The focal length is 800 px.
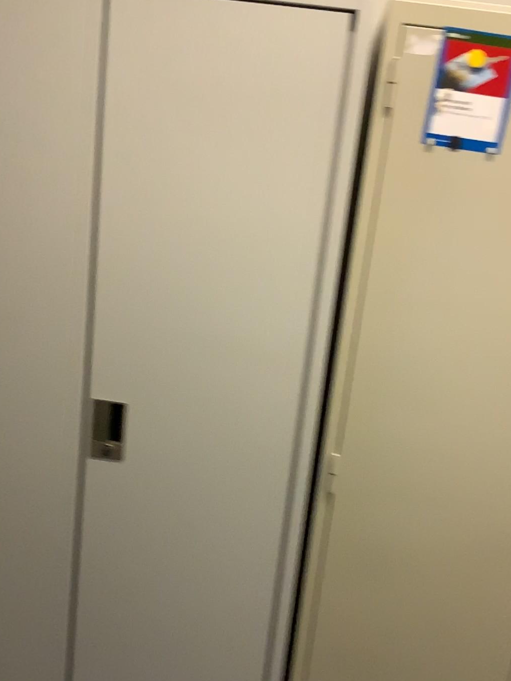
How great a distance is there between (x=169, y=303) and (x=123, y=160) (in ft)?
0.96

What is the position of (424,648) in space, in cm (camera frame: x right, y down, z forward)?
(38, 70, 178)

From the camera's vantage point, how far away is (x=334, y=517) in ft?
5.68

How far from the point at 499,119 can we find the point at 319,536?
93 cm

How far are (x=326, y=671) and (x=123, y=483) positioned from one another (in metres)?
0.64

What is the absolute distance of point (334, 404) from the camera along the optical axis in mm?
1678

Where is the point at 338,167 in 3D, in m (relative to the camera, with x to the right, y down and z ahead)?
(0.16, -0.33, 1.54)

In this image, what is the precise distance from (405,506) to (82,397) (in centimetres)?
73

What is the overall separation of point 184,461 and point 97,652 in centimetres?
53

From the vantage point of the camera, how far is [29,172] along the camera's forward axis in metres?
1.63

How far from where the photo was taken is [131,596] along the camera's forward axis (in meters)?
1.81

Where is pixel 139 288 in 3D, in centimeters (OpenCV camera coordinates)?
(-24, -11, 165)

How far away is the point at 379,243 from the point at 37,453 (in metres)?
0.87

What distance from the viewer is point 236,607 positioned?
178cm

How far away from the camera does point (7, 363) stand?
5.66 ft

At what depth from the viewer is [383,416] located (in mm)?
1673

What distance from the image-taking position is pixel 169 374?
168 cm

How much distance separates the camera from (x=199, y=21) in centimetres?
151
